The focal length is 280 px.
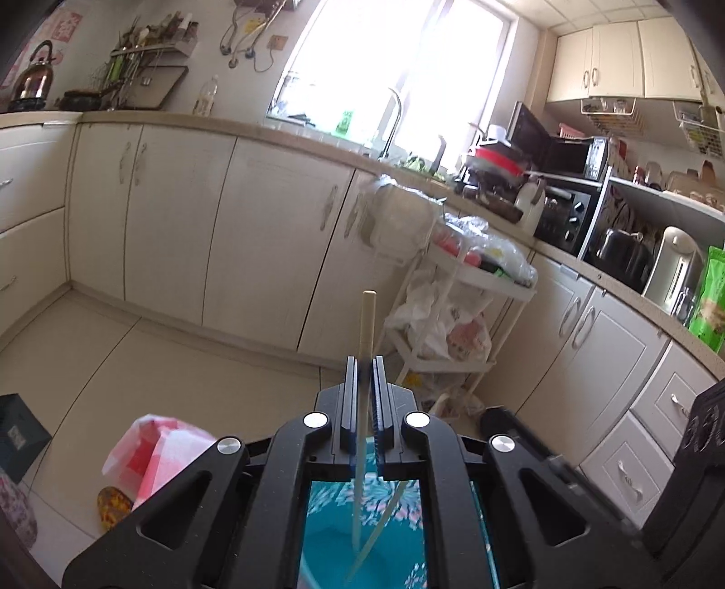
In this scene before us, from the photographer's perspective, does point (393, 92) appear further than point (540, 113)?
No

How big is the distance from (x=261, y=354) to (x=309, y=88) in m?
1.272

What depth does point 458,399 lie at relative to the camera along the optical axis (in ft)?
3.001

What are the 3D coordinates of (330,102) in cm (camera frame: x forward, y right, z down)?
(113.8, -15.1, -95.0)

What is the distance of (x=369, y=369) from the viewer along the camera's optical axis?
12.1 cm

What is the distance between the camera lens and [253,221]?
777 millimetres

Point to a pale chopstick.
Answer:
(365, 317)

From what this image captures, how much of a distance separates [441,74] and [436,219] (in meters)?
1.154

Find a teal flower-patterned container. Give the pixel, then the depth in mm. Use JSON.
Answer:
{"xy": [403, 508], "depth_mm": 159}

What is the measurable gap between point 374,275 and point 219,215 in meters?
0.530

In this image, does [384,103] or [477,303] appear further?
[384,103]

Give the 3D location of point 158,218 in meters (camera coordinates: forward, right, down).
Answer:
(0.710, -0.657, -0.248)

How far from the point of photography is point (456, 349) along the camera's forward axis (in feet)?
2.897

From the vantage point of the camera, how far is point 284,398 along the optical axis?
0.873 metres

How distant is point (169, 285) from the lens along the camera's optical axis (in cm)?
81.7

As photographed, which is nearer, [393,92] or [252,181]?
[252,181]

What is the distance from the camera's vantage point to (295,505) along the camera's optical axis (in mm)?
49

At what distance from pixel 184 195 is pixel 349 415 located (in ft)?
2.922

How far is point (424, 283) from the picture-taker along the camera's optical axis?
0.784 metres
